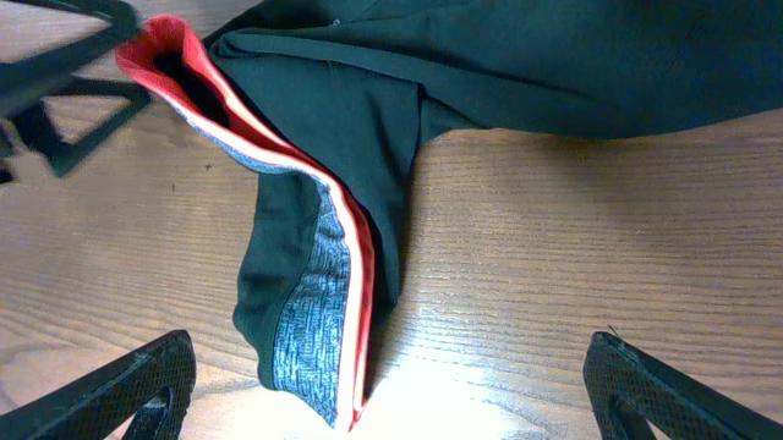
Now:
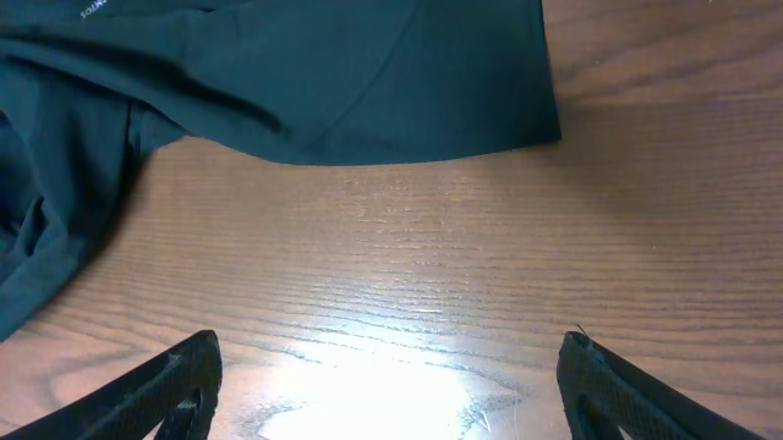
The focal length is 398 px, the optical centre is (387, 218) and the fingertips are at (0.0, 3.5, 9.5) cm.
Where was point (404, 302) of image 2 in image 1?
[431, 331]
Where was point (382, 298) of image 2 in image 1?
[411, 326]
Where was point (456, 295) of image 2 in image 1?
[484, 327]
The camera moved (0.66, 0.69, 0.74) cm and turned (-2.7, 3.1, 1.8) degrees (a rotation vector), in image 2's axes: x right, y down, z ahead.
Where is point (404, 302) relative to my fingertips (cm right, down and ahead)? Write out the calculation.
Match in image 1: (431, 331)
Lens distortion: small
Corrected for the turn = (431, 331) rotated by (2.7, -3.1, -1.8) degrees = (412, 309)
Parallax in x = 412 - 404 = 8 px, too small to triangulate
Depth by eye ≈ 26.0 cm
Right of the camera = (x - centre x) * depth / focal length = (404 - 387) * 26.0 / 398 = 1.1 cm
Down from the camera = (y - centre y) * depth / focal length = (302 - 218) * 26.0 / 398 = 5.5 cm
From the fingertips = (right, down, depth) - fingertips = (1.1, 5.5, 26.0) - (0.0, 3.5, 9.5) = (1.1, 2.0, 16.5) cm
Between the fingers? no
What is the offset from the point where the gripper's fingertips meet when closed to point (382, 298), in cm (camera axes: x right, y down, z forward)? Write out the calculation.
Match in image 1: (411, 326)
Lens distortion: small
Corrected for the turn = (411, 326) rotated by (2.7, -3.1, -1.8) degrees = (392, 305)
Parallax in x = 392 - 382 = 10 px
Pixels from centre = 392 - 387 = 5 px
Depth = (focal length * move right - pixels from centre * move ahead) / parallax = (398 * 0.66 - 5 * 0.74) / 10 = (262.68 - 3.7) / 10 = 258.98 / 10 = 25.9 cm
Right of the camera = (x - centre x) * depth / focal length = (382 - 387) * 25.9 / 398 = -0.3 cm
Down from the camera = (y - centre y) * depth / focal length = (298 - 218) * 25.9 / 398 = 5.2 cm
From the fingertips = (right, down, depth) - fingertips = (-0.3, 5.2, 25.9) - (0.0, 3.5, 9.5) = (-0.3, 1.7, 16.4) cm
Between the fingers? no
